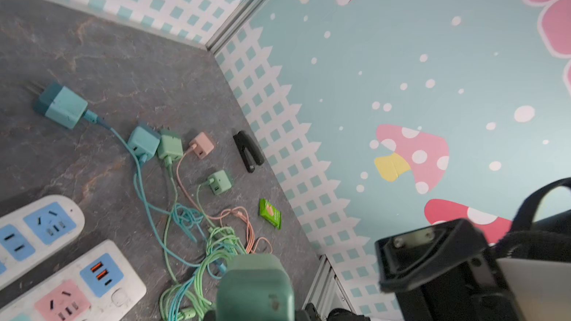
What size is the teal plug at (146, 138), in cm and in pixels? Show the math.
True size: about 4.8 cm
Endpoints: (135, 155), (152, 129)
Size in the image = sqrt((152 - 135)^2 + (155 - 129)^2) = 31 px
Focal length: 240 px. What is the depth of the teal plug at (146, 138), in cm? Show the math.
Distance = focal length * true size / size in the image = 240 * 4.8 / 31 = 37.2 cm
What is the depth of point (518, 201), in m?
0.551
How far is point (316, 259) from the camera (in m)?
0.749
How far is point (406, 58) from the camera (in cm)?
58.7
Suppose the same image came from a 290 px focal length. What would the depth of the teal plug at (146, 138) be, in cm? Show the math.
Distance = focal length * true size / size in the image = 290 * 4.8 / 31 = 44.9 cm
